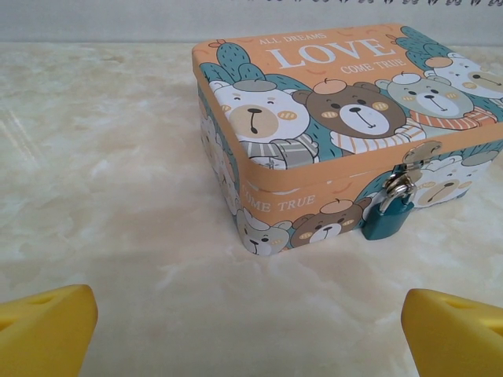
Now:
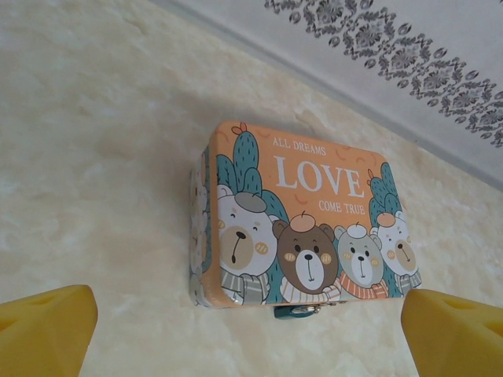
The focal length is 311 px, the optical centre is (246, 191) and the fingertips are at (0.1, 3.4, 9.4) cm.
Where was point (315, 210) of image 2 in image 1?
[339, 74]
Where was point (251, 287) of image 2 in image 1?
[291, 149]
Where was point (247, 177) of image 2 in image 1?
[241, 70]
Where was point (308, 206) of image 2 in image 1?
[329, 74]
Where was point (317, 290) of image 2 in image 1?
[386, 134]
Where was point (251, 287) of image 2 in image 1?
[290, 149]
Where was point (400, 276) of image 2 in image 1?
[499, 99]
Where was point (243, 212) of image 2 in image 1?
[249, 94]
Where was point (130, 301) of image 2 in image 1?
[173, 271]
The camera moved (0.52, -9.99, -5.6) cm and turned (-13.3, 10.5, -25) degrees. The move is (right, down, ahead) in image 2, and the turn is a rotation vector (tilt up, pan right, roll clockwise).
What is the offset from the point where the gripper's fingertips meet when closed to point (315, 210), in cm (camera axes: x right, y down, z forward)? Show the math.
In image 1: (339, 74)
Lens distortion: small
With the camera's turn undone = (339, 74) rotated by (13.3, -10.5, 25) degrees = (345, 37)
Shift in y = 37 - 210 = -173 px
Pixels from centre = 37 - 191 = -154 px
Depth = (focal length × move down - pixels from centre × move ahead) / shift = (311 × (-9.99) - (-154) × (-5.6)) / (-173) = (-3106.89 - 862.4) / (-173) = -3969.29 / (-173) = 22.9 cm
Right of the camera = (x - centre x) × depth / focal length = (315 - 246) × 22.9 / 311 = 5.1 cm
Down from the camera = (y - centre y) × depth / focal length = (210 - 191) × 22.9 / 311 = 1.4 cm
From the fingertips = (right, down, depth) - fingertips = (5.1, 1.4, 22.9) - (0.1, 3.4, 9.4) = (5.0, -2.0, 13.5) cm
Between the fingers? no
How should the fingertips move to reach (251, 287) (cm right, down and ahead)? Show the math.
In image 1: (291, 149)
Lens distortion: small
With the camera's turn undone = (291, 149) rotated by (13.3, -10.5, 25) degrees = (266, 87)
Shift in y = 87 - 287 = -200 px
Pixels from centre = 87 - 191 = -104 px
Depth = (focal length × move down - pixels from centre × move ahead) / shift = (311 × (-9.99) - (-104) × (-5.6)) / (-200) = (-3106.89 - 582.4) / (-200) = -3689.29 / (-200) = 18.4 cm
Right of the camera = (x - centre x) × depth / focal length = (251 - 246) × 18.4 / 311 = 0.3 cm
Down from the camera = (y - centre y) × depth / focal length = (287 - 191) × 18.4 / 311 = 5.7 cm
From the fingertips = (right, down, depth) - fingertips = (0.3, 5.7, 18.4) - (0.1, 3.4, 9.4) = (0.2, 2.3, 9.0) cm
Between the fingers? no
